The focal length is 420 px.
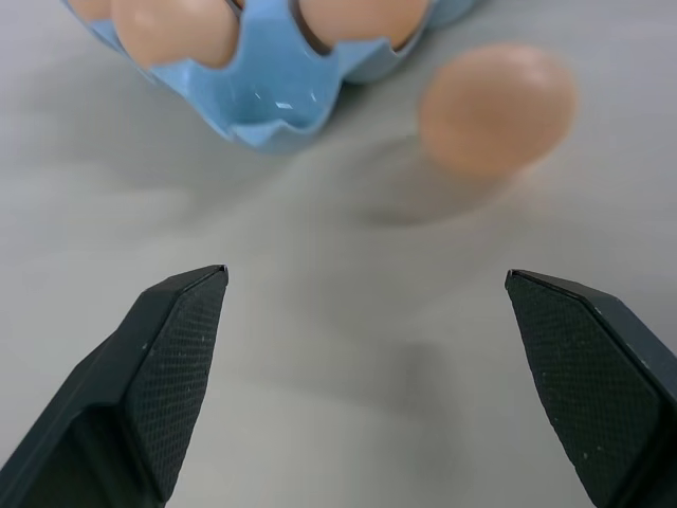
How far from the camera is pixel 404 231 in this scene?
0.145 meters

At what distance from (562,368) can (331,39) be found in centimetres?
13.6

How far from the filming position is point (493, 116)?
0.122 metres

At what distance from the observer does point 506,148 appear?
126 mm

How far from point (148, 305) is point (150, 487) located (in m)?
0.029

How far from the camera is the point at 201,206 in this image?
165 millimetres

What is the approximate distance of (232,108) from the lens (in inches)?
6.30

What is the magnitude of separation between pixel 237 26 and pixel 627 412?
16.6 cm

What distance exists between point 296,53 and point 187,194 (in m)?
0.070

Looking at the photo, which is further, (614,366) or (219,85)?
(219,85)

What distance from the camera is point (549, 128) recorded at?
4.85 inches

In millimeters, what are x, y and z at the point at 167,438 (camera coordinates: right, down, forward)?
(-28, 30, 68)

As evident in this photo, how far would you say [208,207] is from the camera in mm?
165

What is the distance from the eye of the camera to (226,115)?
0.523 feet

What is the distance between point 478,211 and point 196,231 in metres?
0.104

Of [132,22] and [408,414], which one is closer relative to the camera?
[408,414]

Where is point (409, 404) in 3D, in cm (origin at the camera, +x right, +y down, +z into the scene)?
(1.9, 4.0, 11.2)

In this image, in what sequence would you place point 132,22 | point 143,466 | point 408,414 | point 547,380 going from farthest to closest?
1. point 132,22
2. point 408,414
3. point 547,380
4. point 143,466

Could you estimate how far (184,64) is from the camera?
15.2 cm

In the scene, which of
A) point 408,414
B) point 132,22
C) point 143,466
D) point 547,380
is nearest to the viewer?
point 143,466

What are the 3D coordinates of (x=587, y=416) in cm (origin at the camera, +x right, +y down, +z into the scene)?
(4.3, 2.8, 7.1)

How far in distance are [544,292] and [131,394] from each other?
7.9cm

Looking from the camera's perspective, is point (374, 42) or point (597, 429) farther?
point (374, 42)
